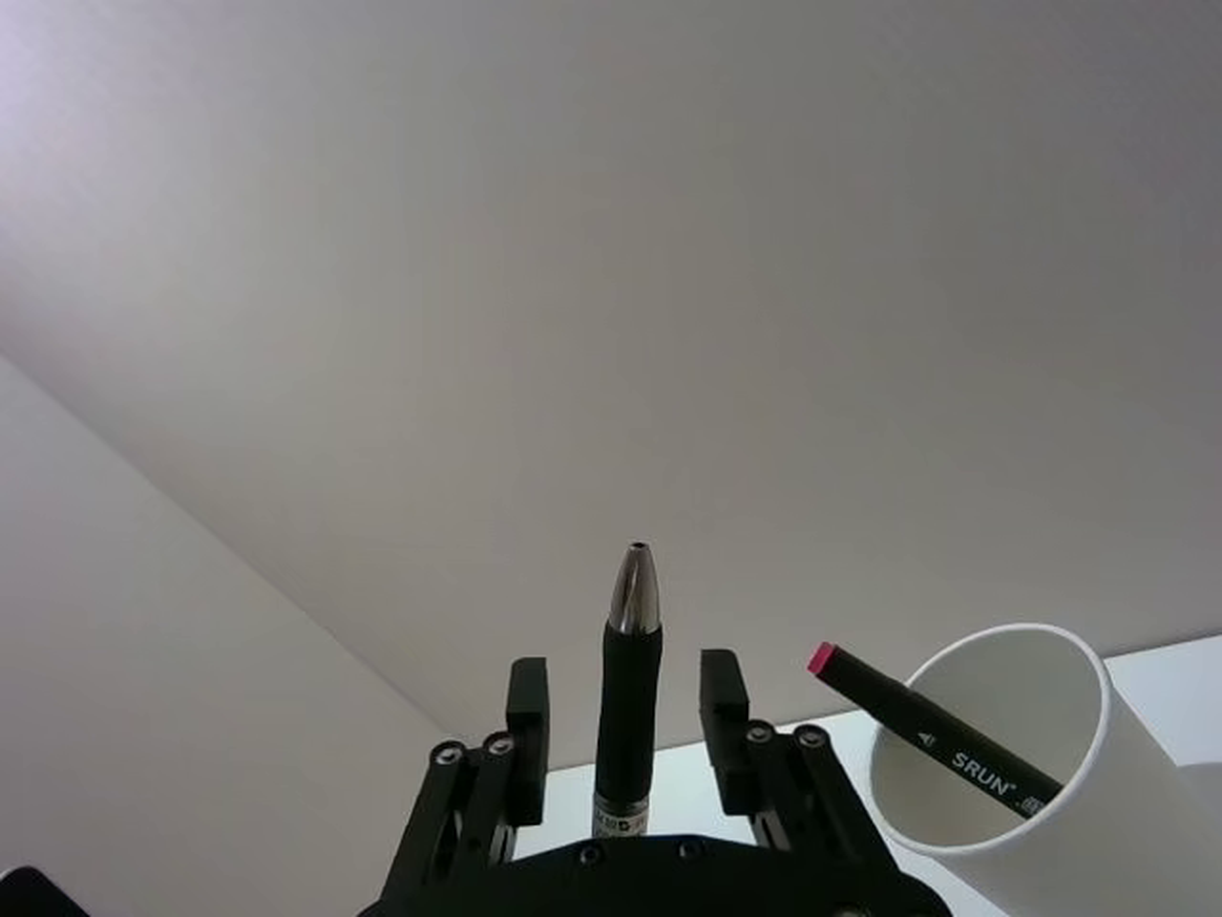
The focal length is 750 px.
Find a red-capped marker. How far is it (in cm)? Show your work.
Pixel: (934, 736)
Endpoints: (918, 750), (946, 709)
Apparent size = √((946 - 918)² + (750 - 709)²) = 50 px
Physical size ≈ 1.8 cm
Distance = focal length × physical size / apparent size = 750 × 1.8 / 50 = 27.0 cm
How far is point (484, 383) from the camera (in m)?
0.466
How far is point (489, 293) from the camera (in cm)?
41.5
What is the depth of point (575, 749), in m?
0.773
